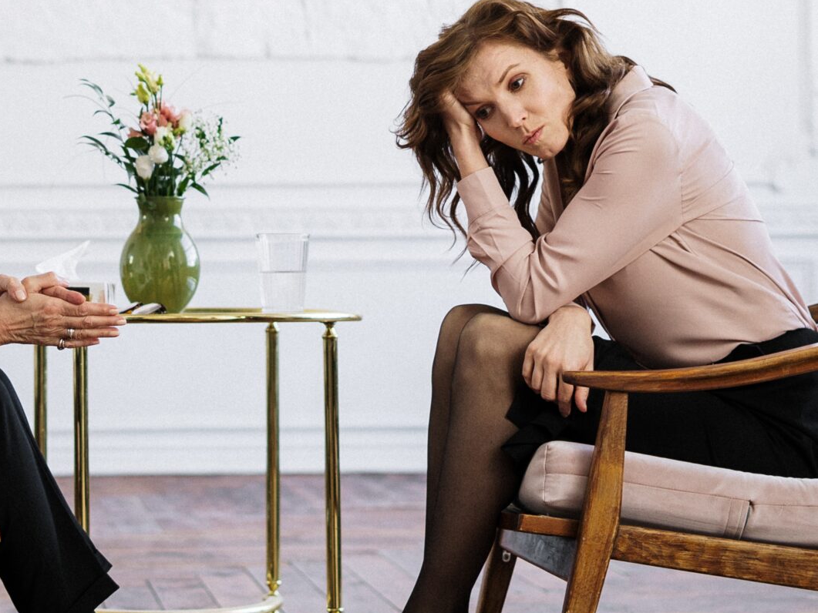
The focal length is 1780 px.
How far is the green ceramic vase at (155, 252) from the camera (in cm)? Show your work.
Endpoints: (167, 196), (167, 311)
True size ≈ 21.6 cm
Size in pixels = 311 − 196 = 115 px
Depth = focal length × true size / size in pixels = 1780 × 21.6 / 115 = 334.3 cm
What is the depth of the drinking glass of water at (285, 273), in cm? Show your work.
Endpoints: (282, 231), (282, 314)
True size ≈ 15.4 cm
Size in pixels = 314 − 231 = 83 px
Depth = focal length × true size / size in pixels = 1780 × 15.4 / 83 = 330.3 cm
